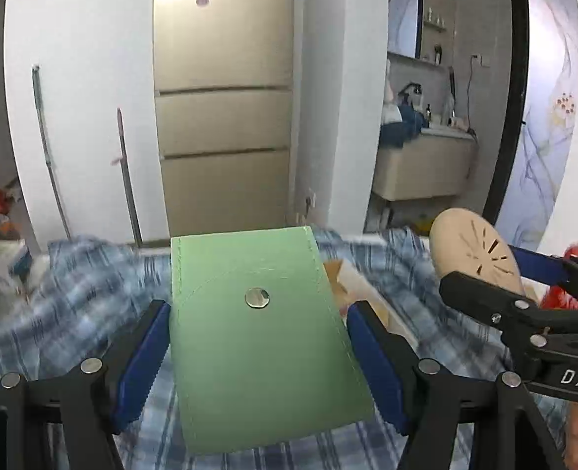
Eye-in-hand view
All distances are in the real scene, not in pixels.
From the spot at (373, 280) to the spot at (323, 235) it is 155mm.
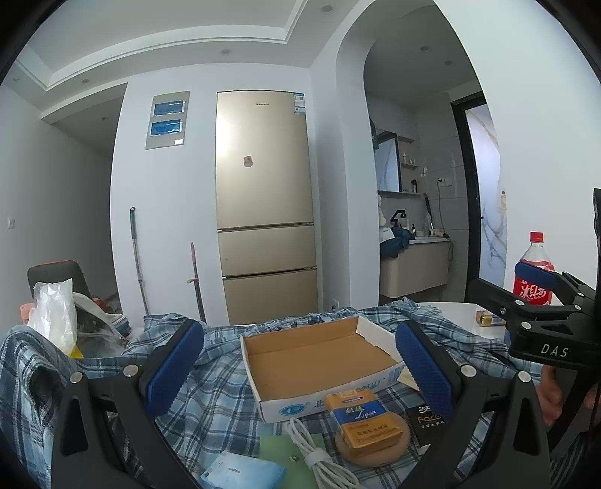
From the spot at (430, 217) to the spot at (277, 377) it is 2265mm.
